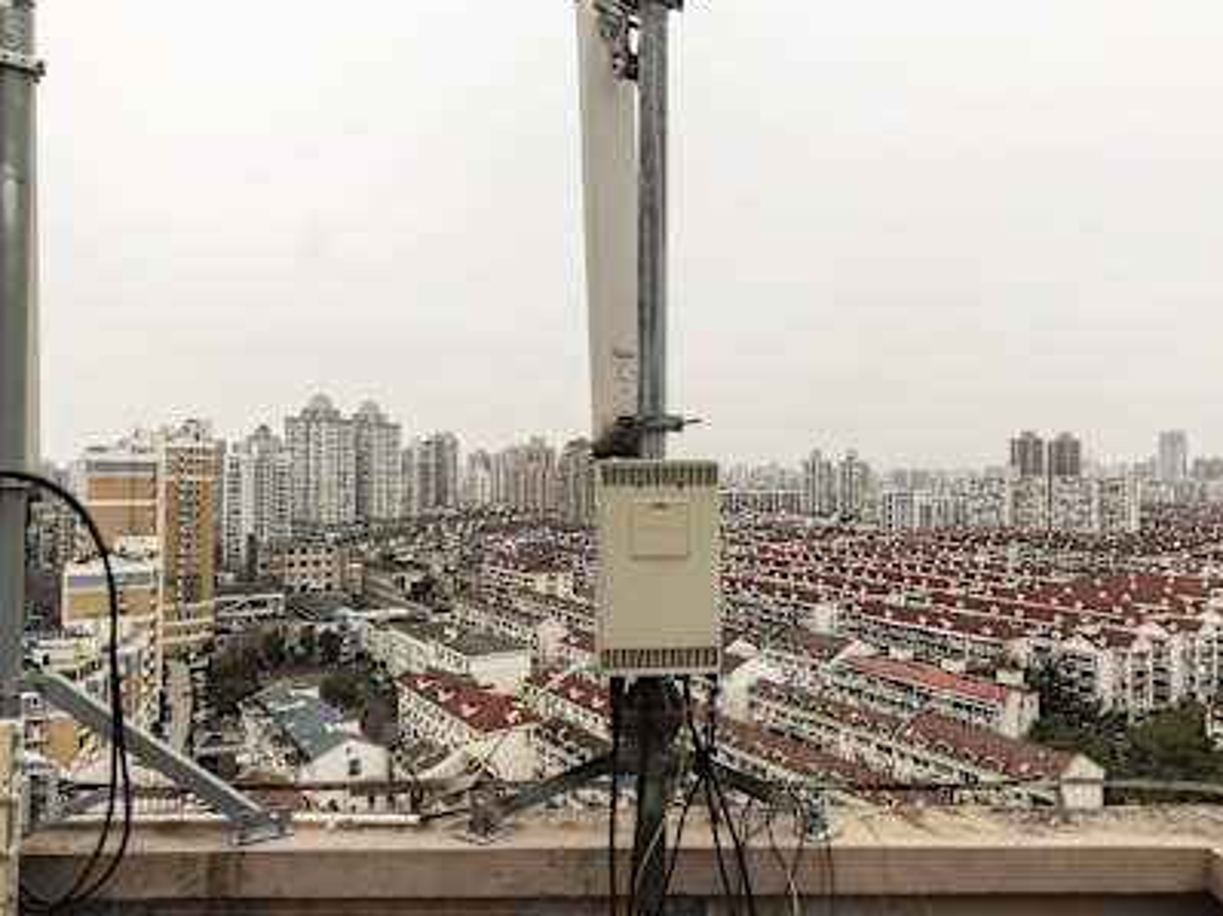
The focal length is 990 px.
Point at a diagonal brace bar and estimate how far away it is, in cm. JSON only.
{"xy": [163, 761], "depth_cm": 197.9}
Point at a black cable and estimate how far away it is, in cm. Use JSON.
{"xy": [114, 681], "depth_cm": 192.2}
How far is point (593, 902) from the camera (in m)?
1.936
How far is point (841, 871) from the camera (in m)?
1.937
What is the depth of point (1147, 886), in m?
1.920
